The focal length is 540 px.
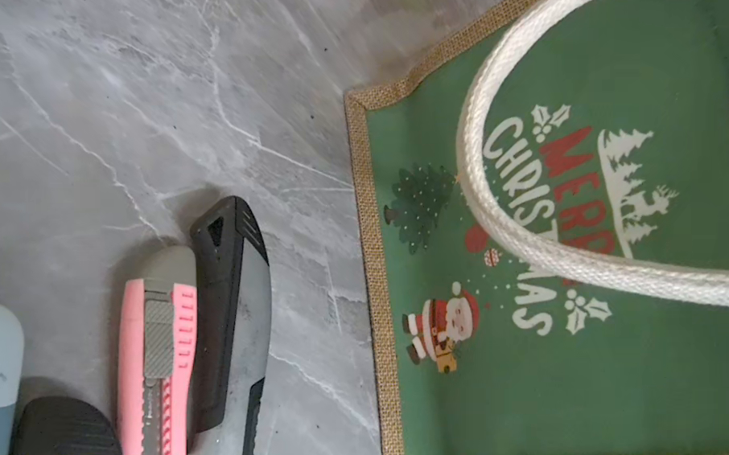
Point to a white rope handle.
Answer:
[479,171]

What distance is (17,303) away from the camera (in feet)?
0.66

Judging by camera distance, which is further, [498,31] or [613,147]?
[498,31]

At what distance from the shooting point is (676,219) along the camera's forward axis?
0.24m

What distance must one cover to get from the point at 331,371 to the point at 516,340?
0.10m

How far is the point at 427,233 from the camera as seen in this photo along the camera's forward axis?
33.3cm

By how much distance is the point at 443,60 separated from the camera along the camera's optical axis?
350 millimetres

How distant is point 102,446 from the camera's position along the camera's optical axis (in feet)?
0.62

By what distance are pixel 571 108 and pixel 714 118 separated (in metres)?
0.06

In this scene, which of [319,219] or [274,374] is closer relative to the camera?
[274,374]

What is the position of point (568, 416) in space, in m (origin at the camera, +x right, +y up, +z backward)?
(0.093, -0.083, -0.251)

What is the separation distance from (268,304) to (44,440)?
0.368ft

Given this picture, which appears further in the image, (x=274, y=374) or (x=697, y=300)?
(x=274, y=374)

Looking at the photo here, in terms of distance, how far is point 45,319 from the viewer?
206 mm

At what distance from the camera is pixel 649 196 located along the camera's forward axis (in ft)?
0.81

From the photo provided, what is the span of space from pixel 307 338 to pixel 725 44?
0.23 m

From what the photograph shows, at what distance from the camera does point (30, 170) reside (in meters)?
0.22

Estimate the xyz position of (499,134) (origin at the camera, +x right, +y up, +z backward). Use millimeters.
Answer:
(72, 46, -305)
